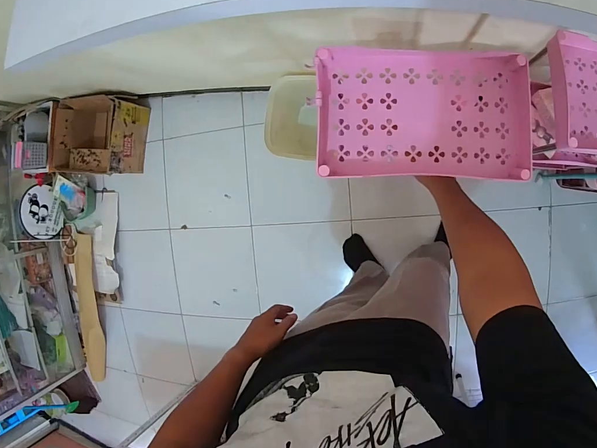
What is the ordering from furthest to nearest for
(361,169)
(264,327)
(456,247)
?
(264,327) → (361,169) → (456,247)

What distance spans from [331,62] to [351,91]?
0.169 feet

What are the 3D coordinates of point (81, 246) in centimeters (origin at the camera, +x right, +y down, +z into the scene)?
(-107.7, 12.4, 154.1)

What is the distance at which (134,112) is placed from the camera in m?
1.362

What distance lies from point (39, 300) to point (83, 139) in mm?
855

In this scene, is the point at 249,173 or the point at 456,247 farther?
the point at 249,173

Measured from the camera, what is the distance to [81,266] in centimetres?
152.9

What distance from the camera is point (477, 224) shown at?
17.56 inches

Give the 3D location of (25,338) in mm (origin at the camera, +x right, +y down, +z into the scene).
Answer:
(-1355, 587, 1326)

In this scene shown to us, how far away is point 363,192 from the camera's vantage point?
1.338 meters

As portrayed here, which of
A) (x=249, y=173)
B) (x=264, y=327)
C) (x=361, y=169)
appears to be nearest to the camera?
(x=361, y=169)

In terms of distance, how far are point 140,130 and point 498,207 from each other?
150.1cm

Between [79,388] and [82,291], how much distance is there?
0.740 metres

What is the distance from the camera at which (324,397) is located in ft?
1.186

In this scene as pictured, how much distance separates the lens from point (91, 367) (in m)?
1.671

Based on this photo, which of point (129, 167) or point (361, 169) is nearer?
point (361, 169)

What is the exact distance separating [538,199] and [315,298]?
0.953m

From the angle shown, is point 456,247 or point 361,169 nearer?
point 456,247

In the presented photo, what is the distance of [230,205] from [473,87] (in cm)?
112.0

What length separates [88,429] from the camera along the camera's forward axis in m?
1.743

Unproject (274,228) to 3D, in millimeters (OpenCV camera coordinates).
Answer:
(-93, 16, 1403)

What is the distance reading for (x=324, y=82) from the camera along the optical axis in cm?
48.5

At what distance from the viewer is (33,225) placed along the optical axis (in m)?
1.406
